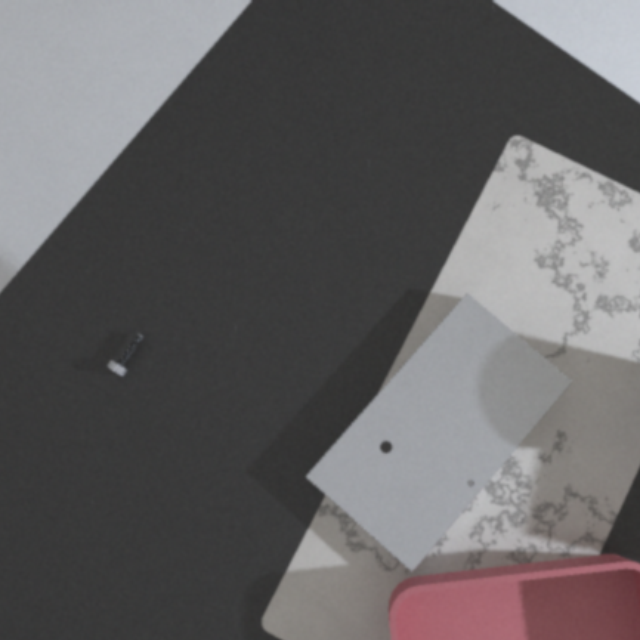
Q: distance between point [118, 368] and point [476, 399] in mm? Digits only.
285
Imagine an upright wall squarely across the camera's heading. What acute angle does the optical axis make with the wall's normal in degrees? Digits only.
78
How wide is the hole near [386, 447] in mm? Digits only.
10
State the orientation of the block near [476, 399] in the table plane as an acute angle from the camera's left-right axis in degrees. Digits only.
48
